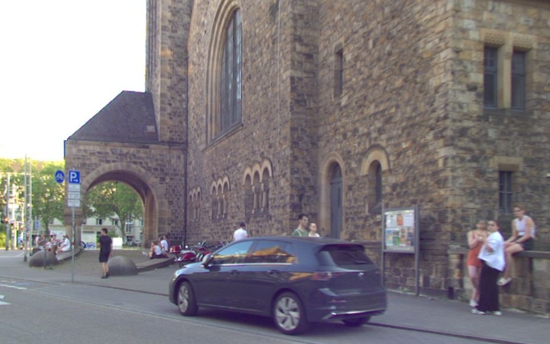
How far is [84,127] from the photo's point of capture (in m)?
32.3

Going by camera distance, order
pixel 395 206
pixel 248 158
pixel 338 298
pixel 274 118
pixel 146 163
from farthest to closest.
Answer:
pixel 146 163, pixel 248 158, pixel 274 118, pixel 395 206, pixel 338 298

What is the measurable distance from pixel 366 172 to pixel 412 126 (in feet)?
7.54

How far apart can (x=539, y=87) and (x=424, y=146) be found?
9.71ft

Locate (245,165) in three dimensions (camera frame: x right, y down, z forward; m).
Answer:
(-1.23, -0.25, 22.70)

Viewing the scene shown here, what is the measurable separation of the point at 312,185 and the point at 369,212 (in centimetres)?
337

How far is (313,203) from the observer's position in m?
18.5

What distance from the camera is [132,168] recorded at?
3227 centimetres

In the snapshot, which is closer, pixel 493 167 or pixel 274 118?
pixel 493 167

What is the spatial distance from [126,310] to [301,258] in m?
4.48

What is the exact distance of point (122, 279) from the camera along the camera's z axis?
18540mm

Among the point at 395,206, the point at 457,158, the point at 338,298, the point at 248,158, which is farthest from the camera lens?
the point at 248,158

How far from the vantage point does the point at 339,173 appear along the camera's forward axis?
18092mm

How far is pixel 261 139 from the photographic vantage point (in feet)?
68.9

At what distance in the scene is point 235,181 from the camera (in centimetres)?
2378

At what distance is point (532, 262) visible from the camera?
33.5 feet

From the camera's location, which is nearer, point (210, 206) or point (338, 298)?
point (338, 298)

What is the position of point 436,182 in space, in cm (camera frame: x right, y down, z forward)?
(366, 25, 1308)

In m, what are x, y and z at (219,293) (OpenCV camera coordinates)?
(-0.95, 2.02, 9.26)

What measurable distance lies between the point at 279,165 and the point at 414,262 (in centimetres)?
702

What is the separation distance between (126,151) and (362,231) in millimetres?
20131

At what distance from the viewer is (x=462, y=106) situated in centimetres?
1284

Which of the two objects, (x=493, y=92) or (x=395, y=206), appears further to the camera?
(x=395, y=206)
